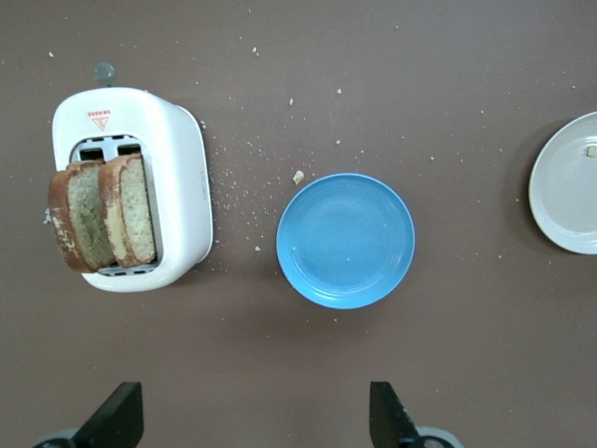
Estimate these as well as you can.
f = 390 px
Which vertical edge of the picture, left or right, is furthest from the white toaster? right
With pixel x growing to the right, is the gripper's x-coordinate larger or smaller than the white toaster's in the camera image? larger
